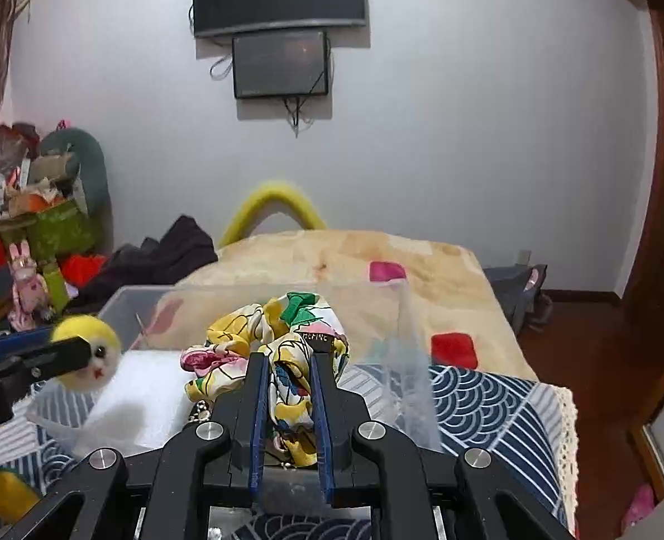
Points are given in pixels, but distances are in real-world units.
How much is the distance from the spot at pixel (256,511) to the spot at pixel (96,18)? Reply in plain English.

My estimate is 79.2 in.

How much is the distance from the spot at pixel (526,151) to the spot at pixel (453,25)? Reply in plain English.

My estimate is 25.7 in.

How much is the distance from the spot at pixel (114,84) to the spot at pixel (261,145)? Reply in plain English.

My estimate is 32.6 in.

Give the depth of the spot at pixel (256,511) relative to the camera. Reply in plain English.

Estimated at 6.9 in.

